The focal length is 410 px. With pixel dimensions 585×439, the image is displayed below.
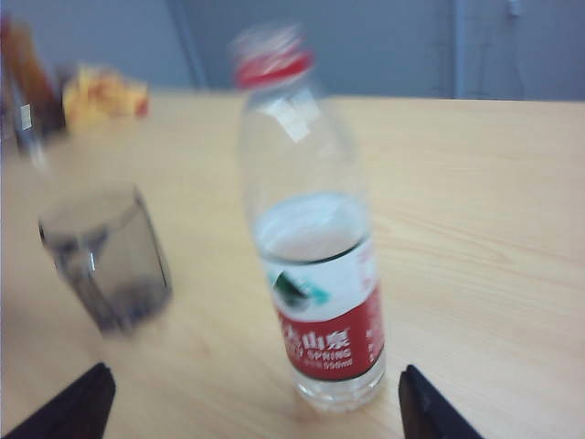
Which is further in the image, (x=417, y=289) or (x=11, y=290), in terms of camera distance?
(x=11, y=290)

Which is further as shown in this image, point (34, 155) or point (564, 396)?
point (34, 155)

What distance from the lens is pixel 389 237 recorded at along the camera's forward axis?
407mm

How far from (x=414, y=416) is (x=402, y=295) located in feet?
0.844

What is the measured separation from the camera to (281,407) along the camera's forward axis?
0.274 meters

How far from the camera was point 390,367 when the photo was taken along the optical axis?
286 mm

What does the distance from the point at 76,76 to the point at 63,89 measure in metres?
0.043

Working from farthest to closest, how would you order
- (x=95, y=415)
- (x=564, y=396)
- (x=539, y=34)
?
1. (x=539, y=34)
2. (x=564, y=396)
3. (x=95, y=415)

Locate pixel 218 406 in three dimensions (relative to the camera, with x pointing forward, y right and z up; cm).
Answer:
(28.1, -5.3, -12.7)

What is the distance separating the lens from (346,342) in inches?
8.85

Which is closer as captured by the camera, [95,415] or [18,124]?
[95,415]

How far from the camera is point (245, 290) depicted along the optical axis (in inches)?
14.80

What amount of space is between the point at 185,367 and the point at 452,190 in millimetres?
325

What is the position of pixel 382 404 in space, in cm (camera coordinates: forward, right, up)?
(26.4, 5.4, -11.8)

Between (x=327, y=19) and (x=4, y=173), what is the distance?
167.4 centimetres

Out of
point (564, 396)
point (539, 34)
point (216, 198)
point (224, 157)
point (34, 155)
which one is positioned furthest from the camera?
point (539, 34)

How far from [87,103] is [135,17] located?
168.2 centimetres

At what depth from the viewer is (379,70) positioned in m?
2.010

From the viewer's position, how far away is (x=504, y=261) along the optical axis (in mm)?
355

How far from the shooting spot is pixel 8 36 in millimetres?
808

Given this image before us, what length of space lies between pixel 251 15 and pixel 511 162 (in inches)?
82.52

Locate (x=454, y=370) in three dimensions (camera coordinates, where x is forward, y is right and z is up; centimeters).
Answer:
(27.7, 10.4, -10.1)

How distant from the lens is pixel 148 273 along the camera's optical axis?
1.143 feet
